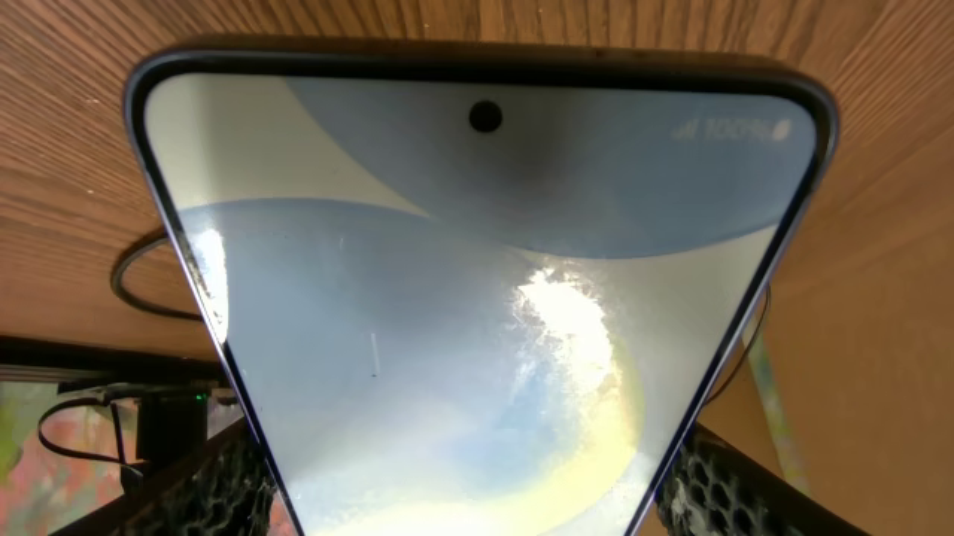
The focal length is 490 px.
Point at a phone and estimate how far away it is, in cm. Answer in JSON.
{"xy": [482, 222], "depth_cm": 6.1}
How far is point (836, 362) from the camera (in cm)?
65.8
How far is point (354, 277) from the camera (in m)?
0.065
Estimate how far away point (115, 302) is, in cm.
29.4
